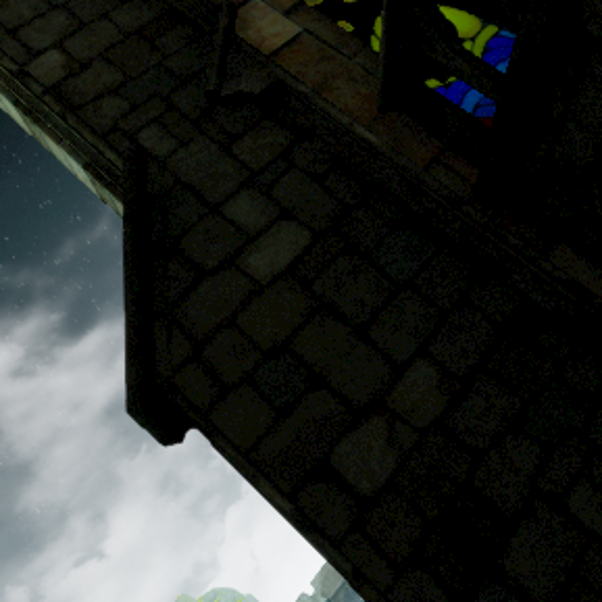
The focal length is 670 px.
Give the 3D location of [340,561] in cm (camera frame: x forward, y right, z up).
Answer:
(470, 30, -162)

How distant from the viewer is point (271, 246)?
5.65 meters

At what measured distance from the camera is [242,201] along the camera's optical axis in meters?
5.84

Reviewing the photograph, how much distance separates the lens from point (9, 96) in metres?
6.69

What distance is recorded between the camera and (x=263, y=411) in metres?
5.14

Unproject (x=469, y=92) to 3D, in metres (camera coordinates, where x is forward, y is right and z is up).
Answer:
(40.53, 10.90, 13.60)

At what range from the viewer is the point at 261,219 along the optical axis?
5.75 m

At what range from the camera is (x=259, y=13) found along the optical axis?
6.52 m

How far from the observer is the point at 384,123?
5.88 meters

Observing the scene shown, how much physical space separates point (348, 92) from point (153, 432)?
10.9 ft

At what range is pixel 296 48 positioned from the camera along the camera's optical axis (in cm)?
631

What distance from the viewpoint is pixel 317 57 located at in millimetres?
6246

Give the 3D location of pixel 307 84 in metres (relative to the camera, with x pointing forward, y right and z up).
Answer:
(6.12, 0.06, 2.07)
